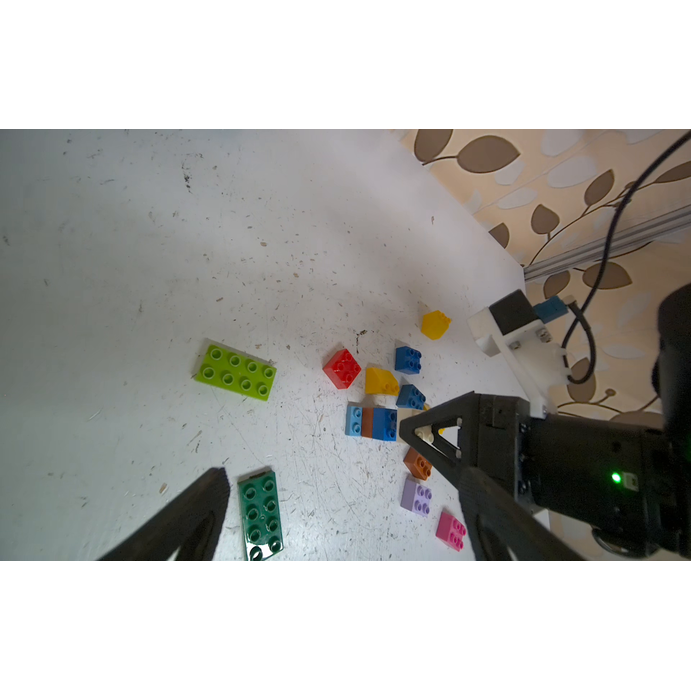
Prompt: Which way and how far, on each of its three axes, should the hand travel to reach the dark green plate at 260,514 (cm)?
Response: left by 7.3, down by 13.0, forward by 6.3

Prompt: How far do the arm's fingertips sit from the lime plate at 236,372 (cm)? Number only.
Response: 15.9

